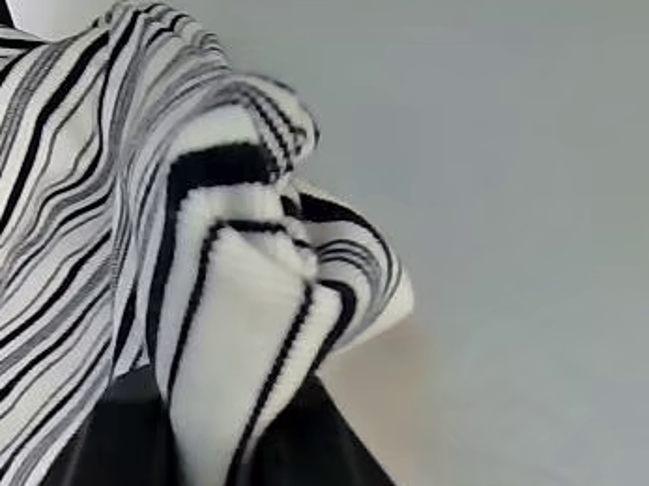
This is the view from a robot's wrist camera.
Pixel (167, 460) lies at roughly 59 mm from the camera.
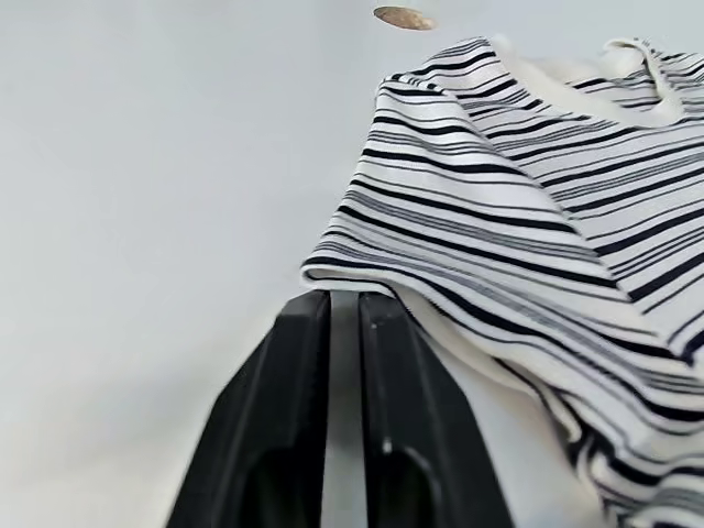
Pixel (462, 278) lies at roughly 100 mm from the camera.
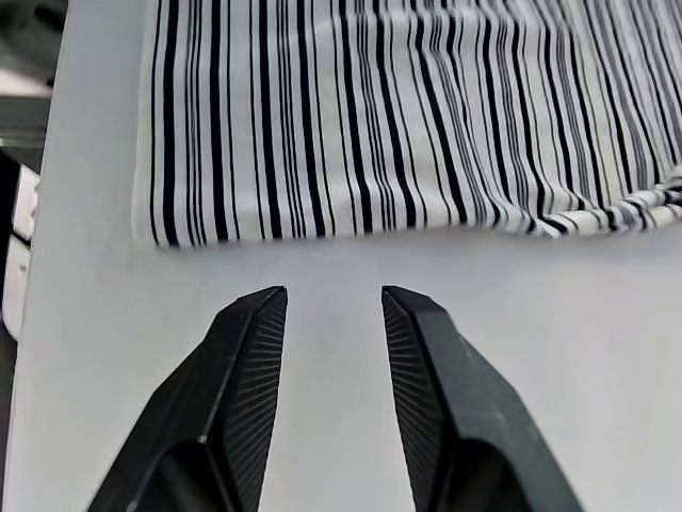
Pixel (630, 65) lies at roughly 187 mm from the camera.
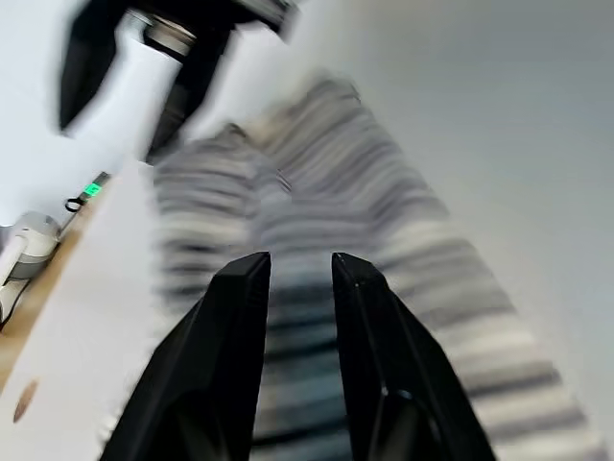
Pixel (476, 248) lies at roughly 121 mm from the camera.
